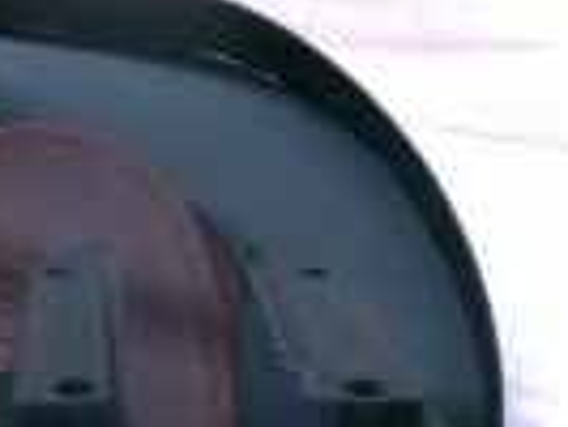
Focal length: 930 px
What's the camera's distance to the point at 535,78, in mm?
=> 167
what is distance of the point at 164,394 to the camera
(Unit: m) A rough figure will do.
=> 0.12
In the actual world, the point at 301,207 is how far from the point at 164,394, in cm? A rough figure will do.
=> 5
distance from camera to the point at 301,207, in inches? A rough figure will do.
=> 6
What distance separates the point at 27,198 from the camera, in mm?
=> 147
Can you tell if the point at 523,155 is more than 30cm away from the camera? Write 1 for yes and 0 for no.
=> 0
